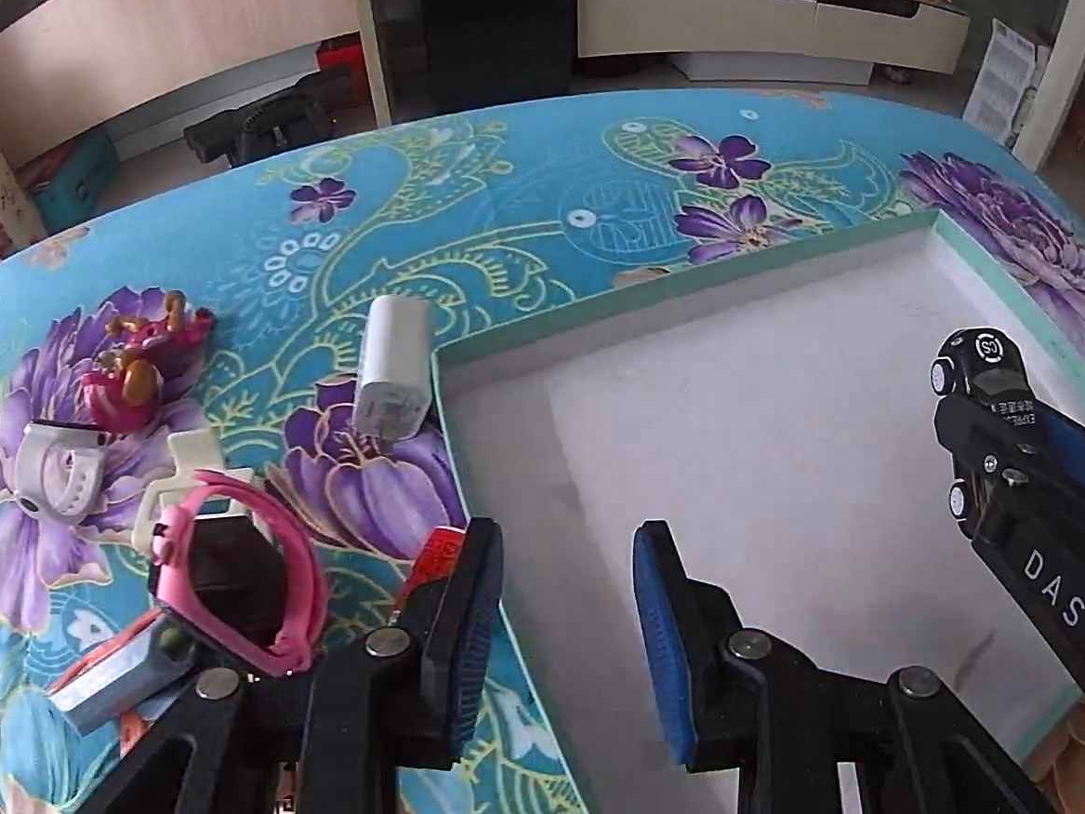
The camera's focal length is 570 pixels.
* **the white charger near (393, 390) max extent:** 0.060 metres
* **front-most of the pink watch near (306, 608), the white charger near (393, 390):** the pink watch
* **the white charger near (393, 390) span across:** 0.027 metres
